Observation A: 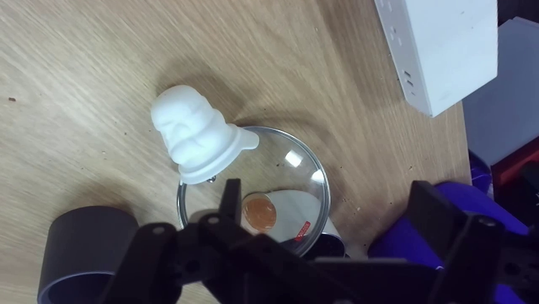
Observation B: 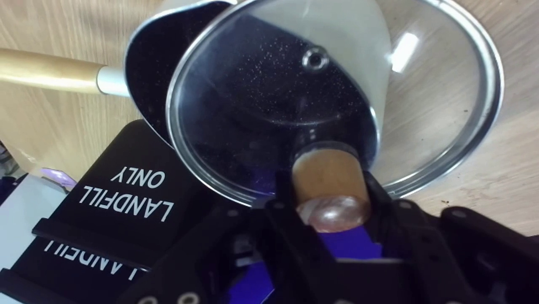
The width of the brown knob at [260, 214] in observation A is 3.0cm.
